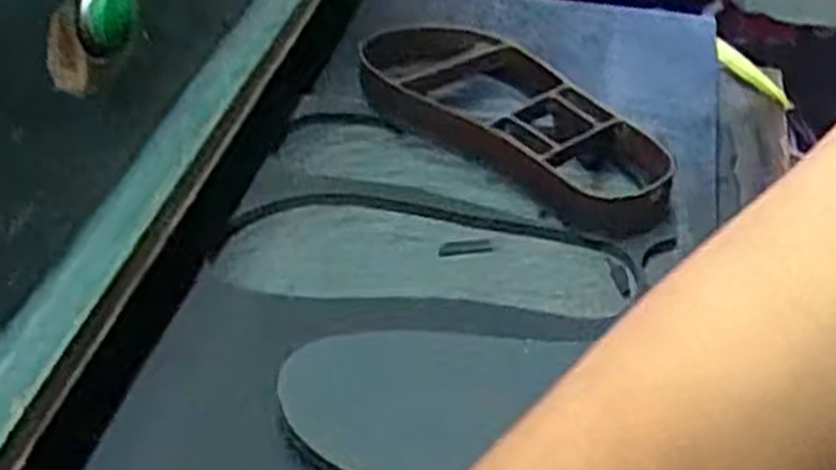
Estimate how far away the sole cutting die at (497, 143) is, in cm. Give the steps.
Opposite edges: (370, 36), (669, 211)
Actual size ≈ 27.8 cm
Size in the image = √((669 − 370)² + (211 − 36)²) = 346 px
Focal length ≈ 1010 px
Depth = focal length × actual size ÷ size in the image = 1010 × 27.8 ÷ 346 = 81.2 cm
